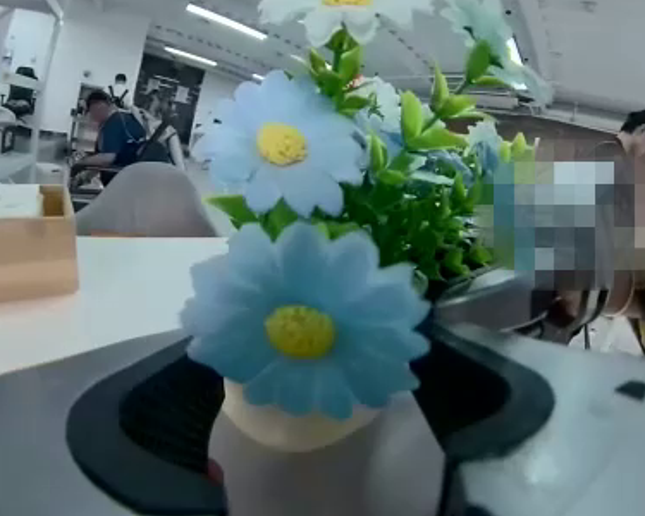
Identify the one closer to the camera: the point at x=224, y=86 or the point at x=442, y=30.
Answer: The point at x=442, y=30.
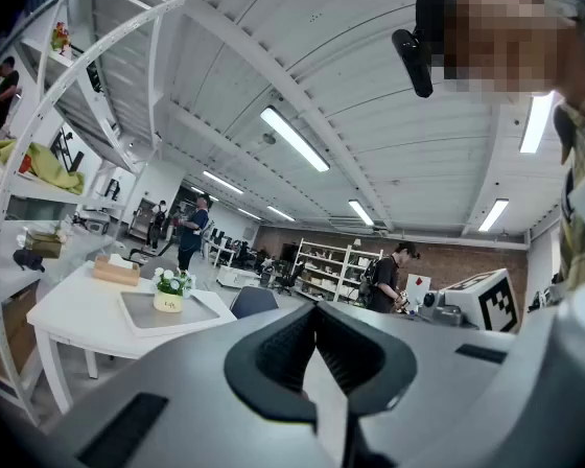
Identify the one closer to the camera: the grey tray at pixel x=182, y=317 or the point at x=349, y=145.
Answer: The grey tray at pixel x=182, y=317.
